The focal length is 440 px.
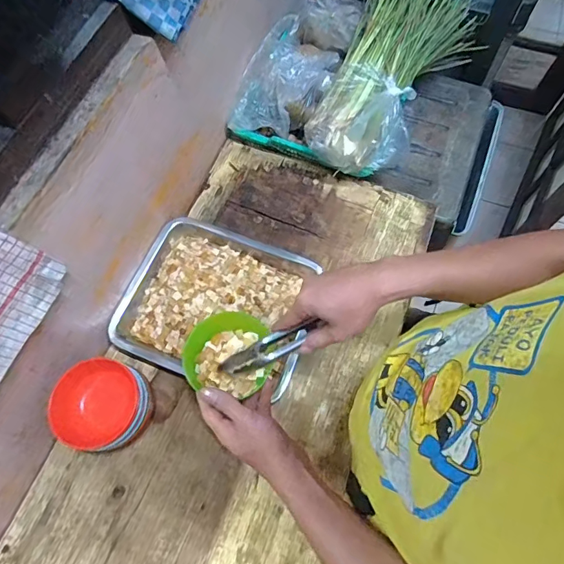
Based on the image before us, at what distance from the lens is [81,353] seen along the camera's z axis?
69.5cm

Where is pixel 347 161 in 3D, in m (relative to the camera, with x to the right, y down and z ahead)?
(0.116, -0.216, 0.763)

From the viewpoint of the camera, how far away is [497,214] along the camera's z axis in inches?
66.21

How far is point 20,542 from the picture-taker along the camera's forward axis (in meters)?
0.683

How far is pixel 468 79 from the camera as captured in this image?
0.985 meters

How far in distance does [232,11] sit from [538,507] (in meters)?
0.794

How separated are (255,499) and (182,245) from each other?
16.39 inches

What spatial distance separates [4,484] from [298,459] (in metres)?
0.424

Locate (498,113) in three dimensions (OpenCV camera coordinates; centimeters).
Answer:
(52.5, -41.0, 101.5)

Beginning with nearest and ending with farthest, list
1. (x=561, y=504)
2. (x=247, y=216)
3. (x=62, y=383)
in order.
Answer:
1. (x=561, y=504)
2. (x=62, y=383)
3. (x=247, y=216)

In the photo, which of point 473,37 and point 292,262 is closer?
point 292,262

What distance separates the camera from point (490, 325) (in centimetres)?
34.8

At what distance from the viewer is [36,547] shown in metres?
0.679

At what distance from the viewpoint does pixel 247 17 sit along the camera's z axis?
772 millimetres

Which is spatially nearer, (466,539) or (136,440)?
(466,539)

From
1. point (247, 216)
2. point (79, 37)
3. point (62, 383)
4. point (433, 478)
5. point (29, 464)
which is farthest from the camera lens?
point (247, 216)

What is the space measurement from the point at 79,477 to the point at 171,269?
1.094 ft

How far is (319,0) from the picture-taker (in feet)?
2.749

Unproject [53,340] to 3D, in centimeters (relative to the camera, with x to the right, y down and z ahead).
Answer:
(-30.5, 7.4, 62.3)

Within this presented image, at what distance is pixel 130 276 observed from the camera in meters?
0.757

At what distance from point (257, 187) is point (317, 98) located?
20.8 cm

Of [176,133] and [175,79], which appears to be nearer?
[175,79]

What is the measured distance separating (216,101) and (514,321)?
66.8cm
